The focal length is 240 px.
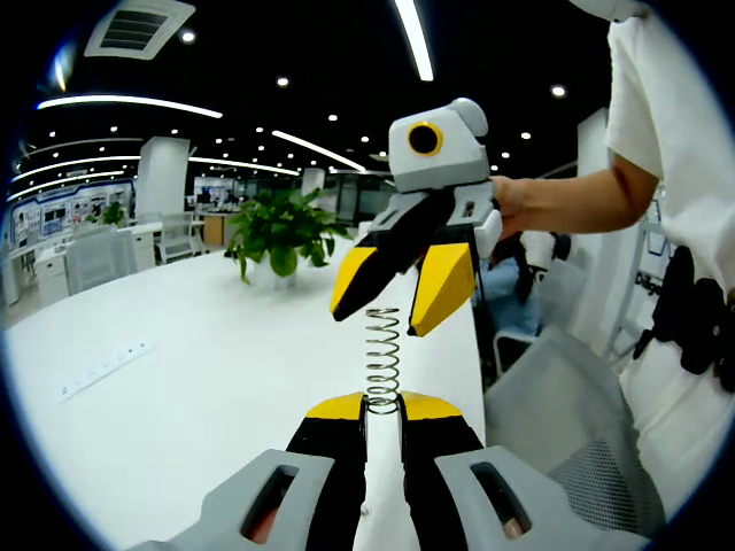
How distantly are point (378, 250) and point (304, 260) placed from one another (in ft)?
3.191

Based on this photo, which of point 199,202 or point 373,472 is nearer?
point 373,472

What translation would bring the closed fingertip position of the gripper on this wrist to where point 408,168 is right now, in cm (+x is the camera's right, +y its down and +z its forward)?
(2.2, -14.9, 6.5)

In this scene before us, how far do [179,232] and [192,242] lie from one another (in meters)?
0.225

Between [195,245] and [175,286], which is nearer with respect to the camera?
[175,286]

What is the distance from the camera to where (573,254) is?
199.0 cm

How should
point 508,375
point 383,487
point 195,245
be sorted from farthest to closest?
point 195,245 > point 508,375 > point 383,487

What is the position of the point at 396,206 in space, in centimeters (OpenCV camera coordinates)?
(1.6, -5.9, 18.6)

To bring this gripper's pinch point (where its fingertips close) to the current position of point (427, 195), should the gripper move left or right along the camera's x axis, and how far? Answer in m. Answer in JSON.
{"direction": "right", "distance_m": 0.037}

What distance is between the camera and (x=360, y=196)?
18.240 feet

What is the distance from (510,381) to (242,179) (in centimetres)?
689.0

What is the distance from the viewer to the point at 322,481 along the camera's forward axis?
45mm

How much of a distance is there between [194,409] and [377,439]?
25.4 cm

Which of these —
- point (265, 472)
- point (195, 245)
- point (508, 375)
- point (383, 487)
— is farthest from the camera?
point (195, 245)

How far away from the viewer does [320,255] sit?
0.704 meters

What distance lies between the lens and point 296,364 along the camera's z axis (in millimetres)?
383

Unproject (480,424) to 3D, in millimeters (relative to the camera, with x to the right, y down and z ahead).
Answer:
(151, 209, 284)

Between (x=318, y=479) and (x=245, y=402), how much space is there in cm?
30.9

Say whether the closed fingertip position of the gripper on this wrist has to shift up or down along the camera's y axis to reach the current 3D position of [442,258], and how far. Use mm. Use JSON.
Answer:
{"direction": "up", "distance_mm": 69}

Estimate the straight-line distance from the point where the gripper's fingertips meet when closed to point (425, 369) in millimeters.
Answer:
326

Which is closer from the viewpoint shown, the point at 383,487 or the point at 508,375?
the point at 383,487

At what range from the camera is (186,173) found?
154.41 inches

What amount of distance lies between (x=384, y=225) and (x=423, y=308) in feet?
0.269

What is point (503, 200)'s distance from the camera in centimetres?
19.5

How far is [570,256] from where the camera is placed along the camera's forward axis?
2058 millimetres

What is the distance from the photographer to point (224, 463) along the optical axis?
17.2cm

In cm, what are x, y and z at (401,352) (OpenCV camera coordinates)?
(4.9, 14.2, 45.7)
